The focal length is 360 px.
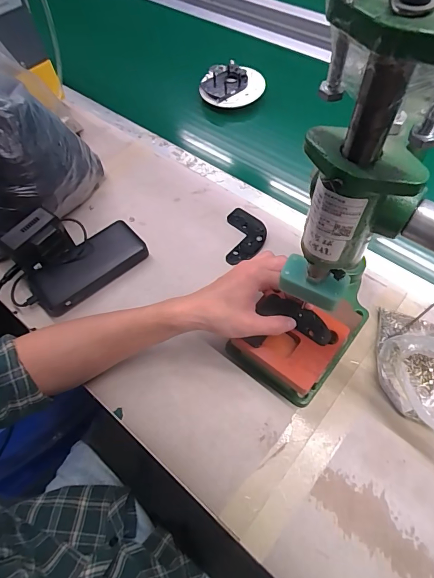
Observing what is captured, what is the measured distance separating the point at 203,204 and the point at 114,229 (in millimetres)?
145

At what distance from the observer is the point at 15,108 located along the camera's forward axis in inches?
16.97

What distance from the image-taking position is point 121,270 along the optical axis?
512 mm

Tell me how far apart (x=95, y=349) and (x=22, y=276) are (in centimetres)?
19.9

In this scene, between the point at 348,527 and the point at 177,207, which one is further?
the point at 177,207

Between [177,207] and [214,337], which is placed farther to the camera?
[177,207]

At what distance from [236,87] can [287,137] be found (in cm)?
47.7

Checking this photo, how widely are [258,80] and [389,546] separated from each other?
74.1cm

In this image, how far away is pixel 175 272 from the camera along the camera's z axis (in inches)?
19.97

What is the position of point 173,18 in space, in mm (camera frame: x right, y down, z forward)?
(-115, -722, 969)

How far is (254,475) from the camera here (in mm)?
381

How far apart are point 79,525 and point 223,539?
217 millimetres

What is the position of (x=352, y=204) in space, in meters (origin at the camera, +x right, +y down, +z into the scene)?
(0.084, -0.053, 0.226)

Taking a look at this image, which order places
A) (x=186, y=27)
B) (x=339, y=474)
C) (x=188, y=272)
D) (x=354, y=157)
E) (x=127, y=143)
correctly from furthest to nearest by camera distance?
(x=186, y=27)
(x=127, y=143)
(x=188, y=272)
(x=339, y=474)
(x=354, y=157)

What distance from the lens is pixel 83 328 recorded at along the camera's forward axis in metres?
0.41

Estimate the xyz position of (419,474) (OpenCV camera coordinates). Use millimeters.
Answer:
(207, 190, 372)

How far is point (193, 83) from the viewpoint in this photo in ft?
3.59

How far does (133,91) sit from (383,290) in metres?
1.10

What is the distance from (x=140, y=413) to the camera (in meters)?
0.42

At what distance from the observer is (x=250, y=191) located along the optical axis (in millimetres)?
583

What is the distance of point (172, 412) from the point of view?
421mm

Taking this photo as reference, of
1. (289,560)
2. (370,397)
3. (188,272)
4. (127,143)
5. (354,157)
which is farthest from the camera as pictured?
(127,143)
